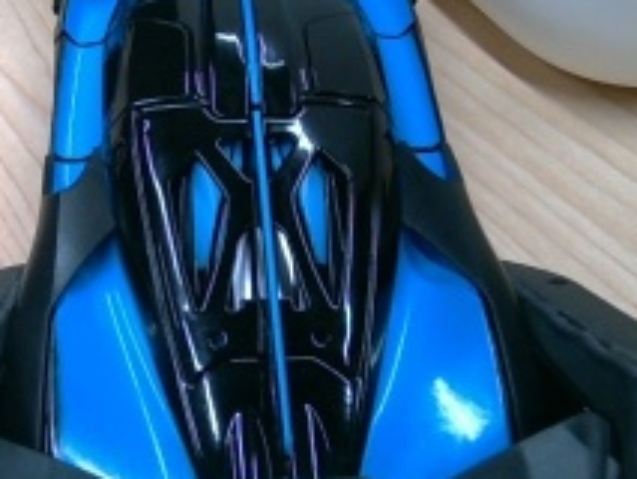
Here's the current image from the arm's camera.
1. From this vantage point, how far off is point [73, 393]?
The depth is 2.7 inches.
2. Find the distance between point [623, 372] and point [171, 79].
About 2.4 inches, straight-line.
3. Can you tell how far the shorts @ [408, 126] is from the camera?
I can't tell, because I don't see any shorts.
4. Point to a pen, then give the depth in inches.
This photo doesn't show any pen.
